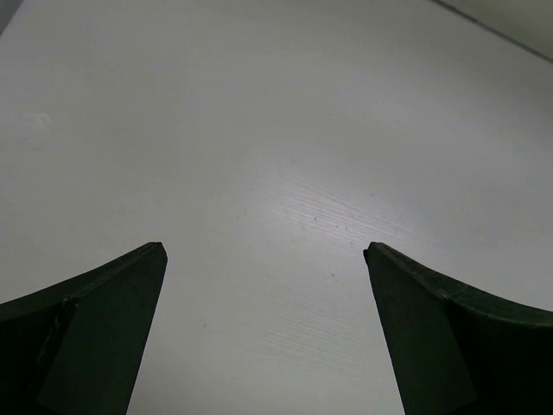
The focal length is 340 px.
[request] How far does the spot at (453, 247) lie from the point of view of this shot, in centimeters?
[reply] Maybe 46.8 cm.
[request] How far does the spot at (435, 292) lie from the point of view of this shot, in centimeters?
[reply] Maybe 8.9 cm.
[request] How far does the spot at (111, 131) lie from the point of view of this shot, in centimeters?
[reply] Maybe 38.7 cm.
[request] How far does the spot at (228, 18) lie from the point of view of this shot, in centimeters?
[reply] Maybe 45.2 cm.
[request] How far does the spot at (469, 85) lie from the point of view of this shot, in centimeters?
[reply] Maybe 53.2 cm.
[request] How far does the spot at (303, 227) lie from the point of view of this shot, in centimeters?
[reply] Maybe 42.1 cm.
